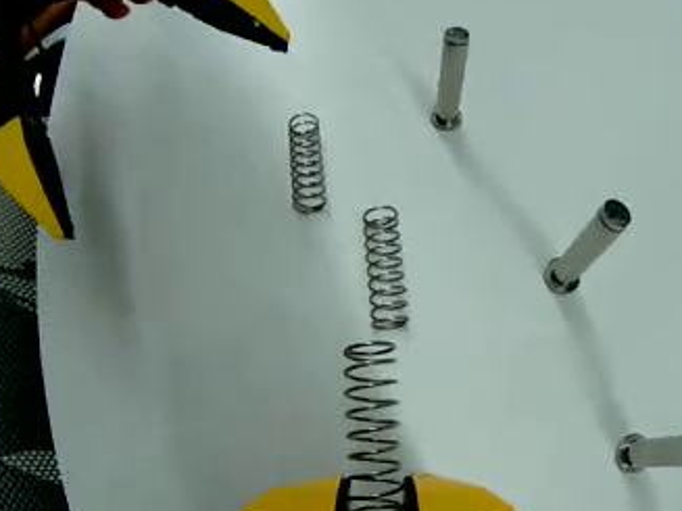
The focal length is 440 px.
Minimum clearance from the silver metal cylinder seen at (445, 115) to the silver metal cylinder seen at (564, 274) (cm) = 9
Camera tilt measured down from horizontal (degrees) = 65
